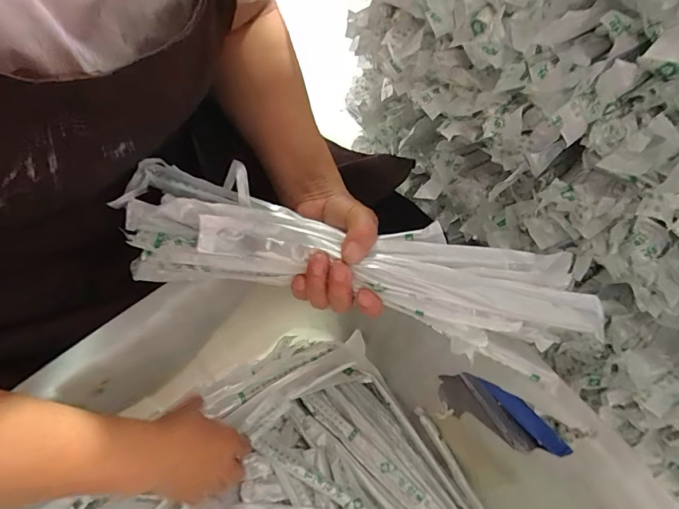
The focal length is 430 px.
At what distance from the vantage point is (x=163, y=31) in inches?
8.93

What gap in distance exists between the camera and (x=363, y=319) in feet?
1.629

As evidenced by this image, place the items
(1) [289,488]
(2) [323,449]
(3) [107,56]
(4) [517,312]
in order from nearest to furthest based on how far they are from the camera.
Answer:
1. (3) [107,56]
2. (4) [517,312]
3. (1) [289,488]
4. (2) [323,449]

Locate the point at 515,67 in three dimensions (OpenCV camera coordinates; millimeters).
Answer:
(125, -133, 308)

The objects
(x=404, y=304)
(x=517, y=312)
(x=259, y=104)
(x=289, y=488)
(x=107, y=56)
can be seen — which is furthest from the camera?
(x=289, y=488)

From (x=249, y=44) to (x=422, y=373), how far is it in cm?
36.6

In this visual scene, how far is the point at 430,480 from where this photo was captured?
1.666ft

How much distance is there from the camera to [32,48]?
172 mm

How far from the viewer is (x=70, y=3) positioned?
18.8 centimetres

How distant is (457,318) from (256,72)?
0.852 ft

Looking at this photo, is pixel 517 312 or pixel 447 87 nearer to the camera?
pixel 517 312

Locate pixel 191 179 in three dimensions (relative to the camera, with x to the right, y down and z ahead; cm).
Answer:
(-11.6, -5.9, 34.0)

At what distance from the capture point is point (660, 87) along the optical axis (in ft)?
0.826

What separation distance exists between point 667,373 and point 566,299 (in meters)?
0.155

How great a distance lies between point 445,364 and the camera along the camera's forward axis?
416 millimetres

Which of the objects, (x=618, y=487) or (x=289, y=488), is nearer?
(x=618, y=487)

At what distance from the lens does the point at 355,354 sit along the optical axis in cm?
51.1

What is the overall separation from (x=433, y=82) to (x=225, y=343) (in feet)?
1.108

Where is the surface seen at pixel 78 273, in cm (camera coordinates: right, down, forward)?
(-21.3, 1.6, 35.4)

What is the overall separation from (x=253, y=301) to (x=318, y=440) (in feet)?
0.697

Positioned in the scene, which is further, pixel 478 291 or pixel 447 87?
pixel 447 87

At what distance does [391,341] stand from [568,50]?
32.0 cm

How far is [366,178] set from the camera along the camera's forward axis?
0.443 meters
